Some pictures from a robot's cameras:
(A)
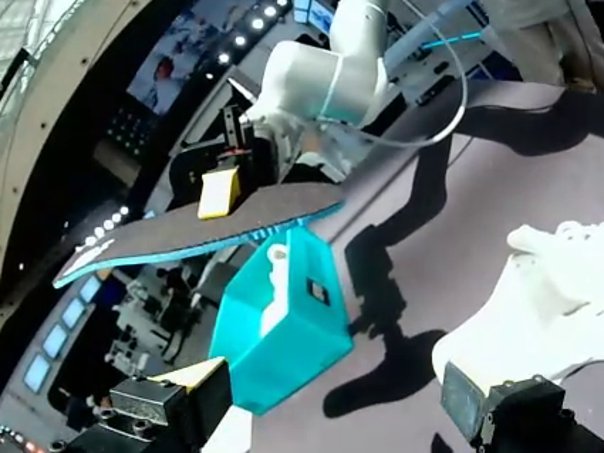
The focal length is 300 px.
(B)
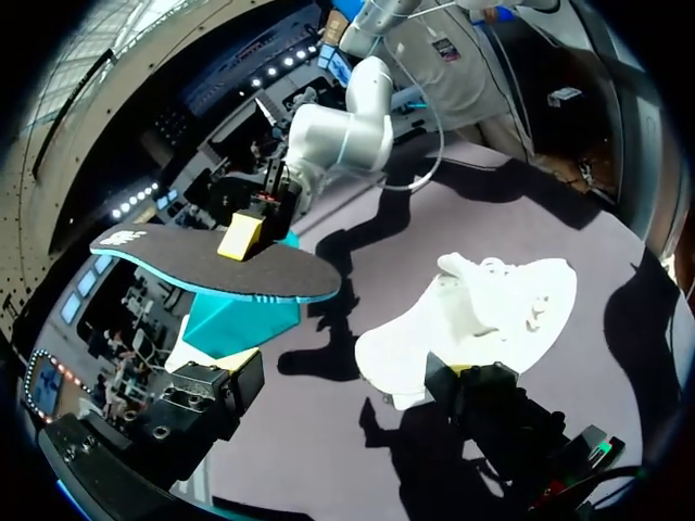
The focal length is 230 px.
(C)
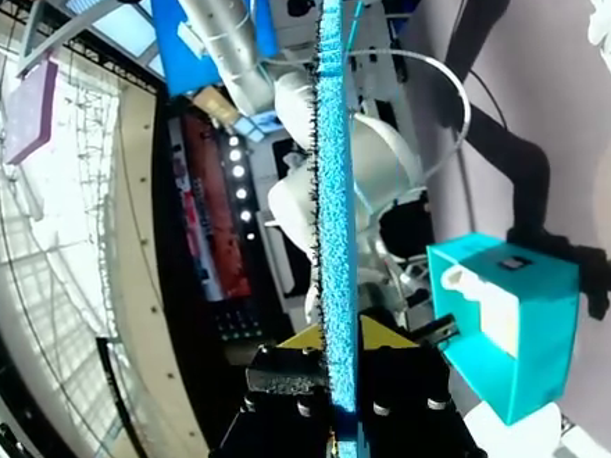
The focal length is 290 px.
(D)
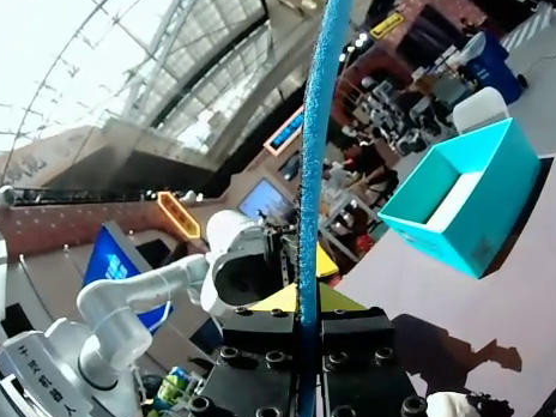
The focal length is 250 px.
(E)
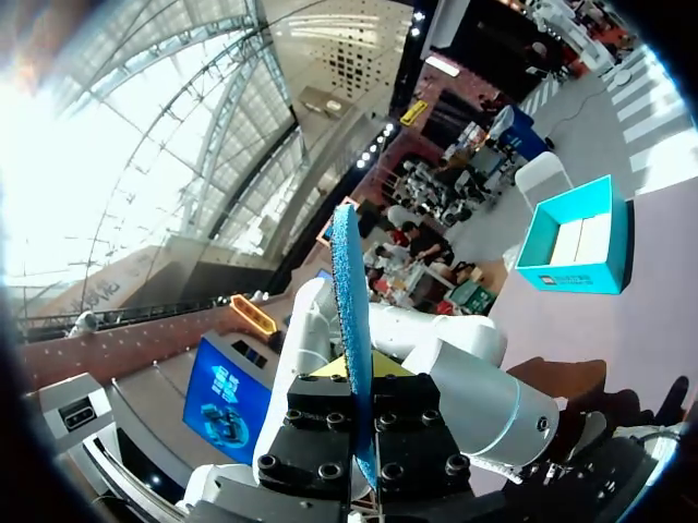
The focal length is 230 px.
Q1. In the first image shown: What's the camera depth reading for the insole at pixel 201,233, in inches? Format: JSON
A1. {"result_in": 6.7}

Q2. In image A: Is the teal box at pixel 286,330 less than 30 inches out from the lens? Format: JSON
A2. {"result": true}

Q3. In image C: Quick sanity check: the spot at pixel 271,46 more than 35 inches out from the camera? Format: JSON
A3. {"result": true}

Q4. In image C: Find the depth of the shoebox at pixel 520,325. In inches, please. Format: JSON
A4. {"result_in": 12.5}

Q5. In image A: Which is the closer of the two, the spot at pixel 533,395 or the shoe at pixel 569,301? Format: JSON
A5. {"result": "spot at pixel 533,395"}

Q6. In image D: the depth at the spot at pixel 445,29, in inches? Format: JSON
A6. {"result_in": 144.4}

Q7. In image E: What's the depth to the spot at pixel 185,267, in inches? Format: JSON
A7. {"result_in": 156.4}

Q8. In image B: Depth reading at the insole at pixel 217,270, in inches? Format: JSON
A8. {"result_in": 5.3}

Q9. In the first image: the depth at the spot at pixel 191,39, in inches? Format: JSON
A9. {"result_in": 189.5}

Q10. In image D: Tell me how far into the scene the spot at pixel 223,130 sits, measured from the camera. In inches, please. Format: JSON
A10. {"result_in": 267.6}

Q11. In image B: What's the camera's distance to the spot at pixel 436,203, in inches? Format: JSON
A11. {"result_in": 18.8}

